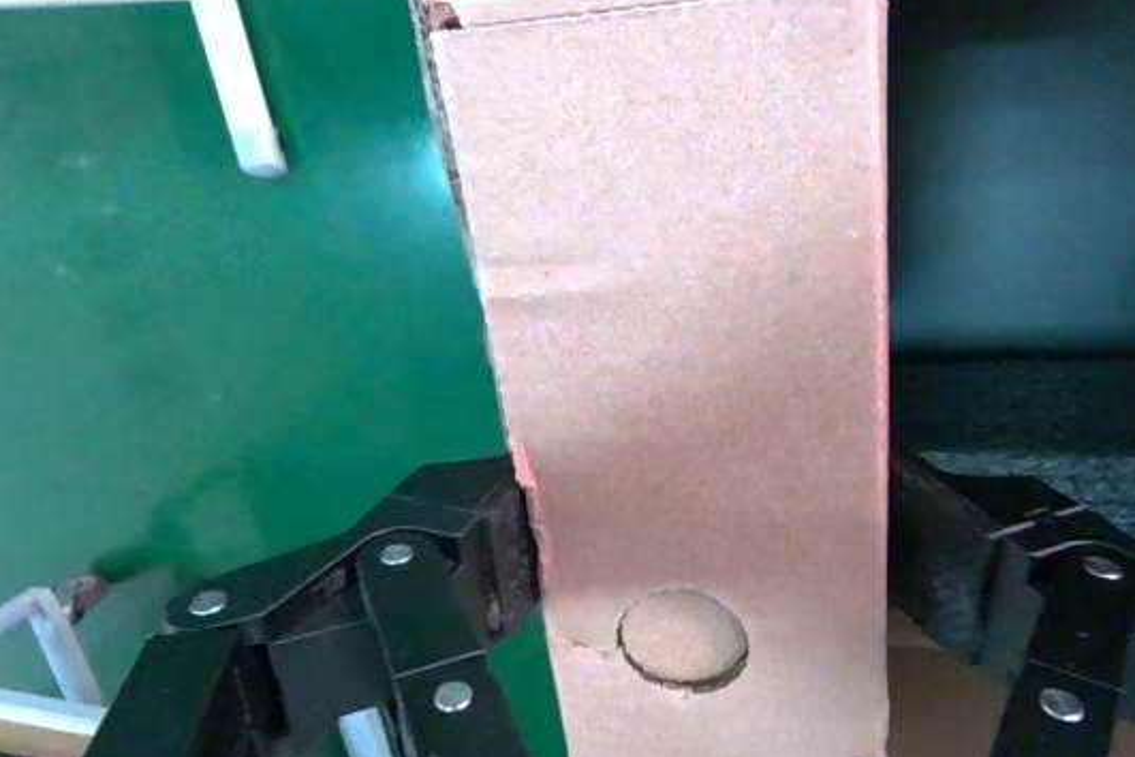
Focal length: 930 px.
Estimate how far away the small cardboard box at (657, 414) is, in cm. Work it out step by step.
Actual span ≈ 5.4 cm
Edge pixels: (507, 439), (887, 378)
Span in pixels = √((887 − 507)² + (439 − 378)²) = 385 px
Depth = focal length × actual span ÷ span in pixels = 930 × 5.4 ÷ 385 = 13.0 cm
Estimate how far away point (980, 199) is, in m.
0.40
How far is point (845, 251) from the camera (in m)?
0.12
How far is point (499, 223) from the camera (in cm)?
12.5
